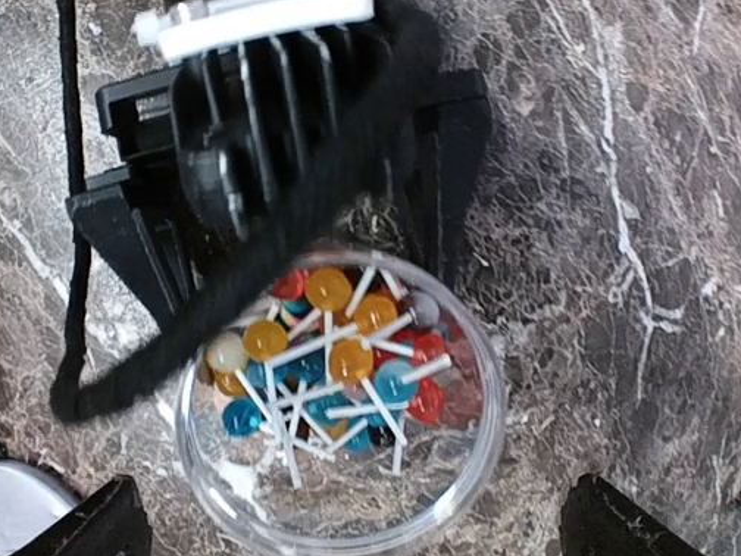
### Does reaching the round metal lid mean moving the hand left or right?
left

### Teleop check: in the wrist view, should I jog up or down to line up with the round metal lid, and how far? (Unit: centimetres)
11.6 cm down

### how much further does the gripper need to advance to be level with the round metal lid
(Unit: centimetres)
6.1 cm

